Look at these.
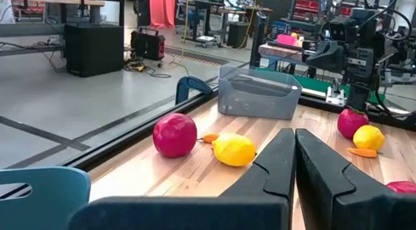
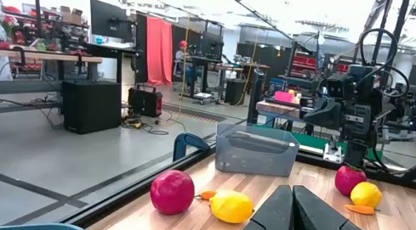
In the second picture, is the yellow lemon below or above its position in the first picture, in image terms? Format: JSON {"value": "below"}
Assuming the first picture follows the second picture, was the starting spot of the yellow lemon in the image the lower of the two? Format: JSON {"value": "yes"}
